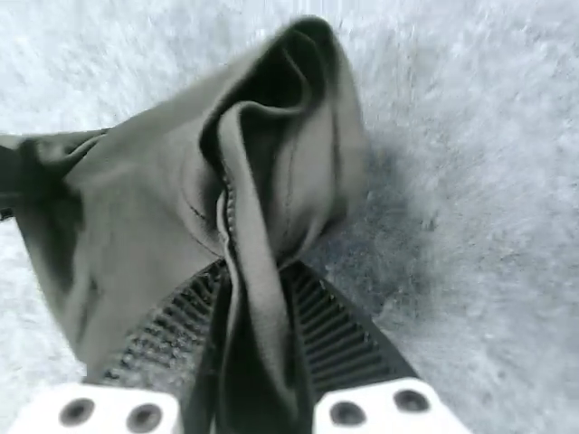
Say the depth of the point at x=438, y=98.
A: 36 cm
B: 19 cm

B

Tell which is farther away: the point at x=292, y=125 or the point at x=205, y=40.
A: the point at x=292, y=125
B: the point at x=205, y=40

B

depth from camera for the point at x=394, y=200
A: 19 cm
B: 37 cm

A

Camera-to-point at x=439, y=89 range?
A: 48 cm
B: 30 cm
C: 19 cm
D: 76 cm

C

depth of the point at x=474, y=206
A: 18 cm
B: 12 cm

A

